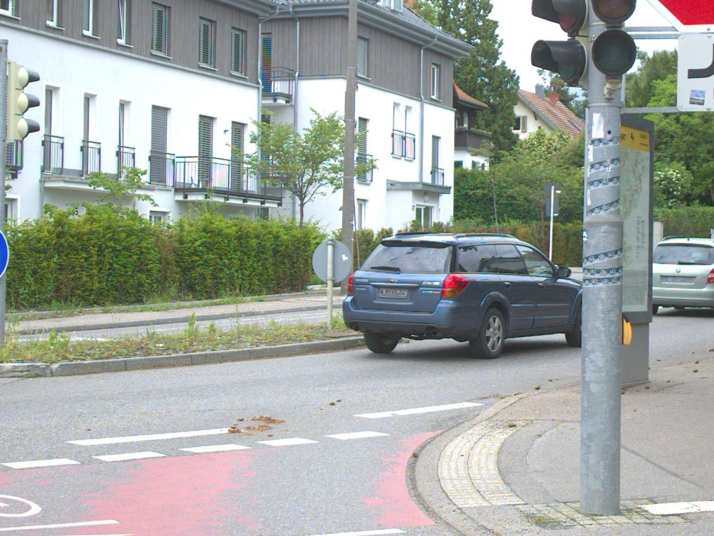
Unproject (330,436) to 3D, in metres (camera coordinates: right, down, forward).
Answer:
(-0.20, 1.29, 12.56)

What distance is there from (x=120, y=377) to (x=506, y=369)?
448 cm

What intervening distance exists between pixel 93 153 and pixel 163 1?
5.95 meters

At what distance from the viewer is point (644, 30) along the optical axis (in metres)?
8.84

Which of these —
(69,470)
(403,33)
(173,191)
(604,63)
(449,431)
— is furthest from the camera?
(403,33)

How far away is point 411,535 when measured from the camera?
28.2 feet

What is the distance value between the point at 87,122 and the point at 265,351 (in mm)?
25808

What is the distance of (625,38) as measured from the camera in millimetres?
8712

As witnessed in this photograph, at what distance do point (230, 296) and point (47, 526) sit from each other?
2845cm

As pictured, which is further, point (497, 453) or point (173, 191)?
point (173, 191)

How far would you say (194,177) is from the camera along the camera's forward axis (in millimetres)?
49203

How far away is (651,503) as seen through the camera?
9.45 metres

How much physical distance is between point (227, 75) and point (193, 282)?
636 inches

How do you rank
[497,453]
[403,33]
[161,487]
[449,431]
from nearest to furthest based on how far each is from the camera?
1. [161,487]
2. [497,453]
3. [449,431]
4. [403,33]

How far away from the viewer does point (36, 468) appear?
10.6 metres

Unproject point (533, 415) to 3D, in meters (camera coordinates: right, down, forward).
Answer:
(1.48, 1.23, 13.64)

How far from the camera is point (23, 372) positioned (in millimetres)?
16672

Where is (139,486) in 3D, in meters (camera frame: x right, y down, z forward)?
(-1.32, 1.32, 9.94)

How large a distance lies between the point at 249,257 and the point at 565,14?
94.8ft

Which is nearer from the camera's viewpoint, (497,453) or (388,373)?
(497,453)

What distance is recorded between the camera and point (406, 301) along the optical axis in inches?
740

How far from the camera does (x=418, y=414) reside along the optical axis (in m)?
14.0

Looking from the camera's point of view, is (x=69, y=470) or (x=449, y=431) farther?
(x=449, y=431)
